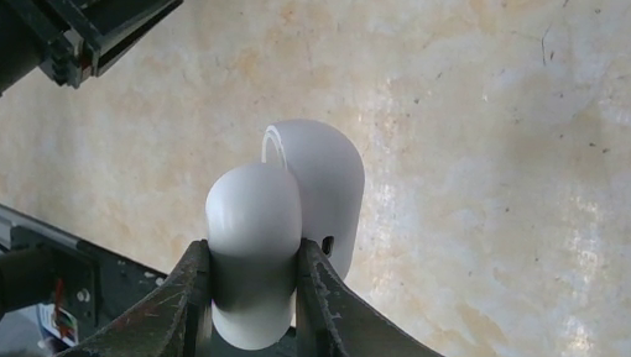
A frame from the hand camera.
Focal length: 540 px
* **the spot at (491, 197) depth from viewpoint:** 27.2 centimetres
* **distance camera to the spot at (73, 11):** 28.9 centimetres
* **which nearer the spot at (223, 219) vs the spot at (368, 331):** The spot at (368, 331)
* **the spot at (424, 14) compared to the spot at (151, 15), nearer:** The spot at (424, 14)
* **the spot at (151, 15) to the spot at (424, 14) dist:** 17.1 centimetres
* **the spot at (317, 336) depth from viewpoint:** 9.6 centimetres
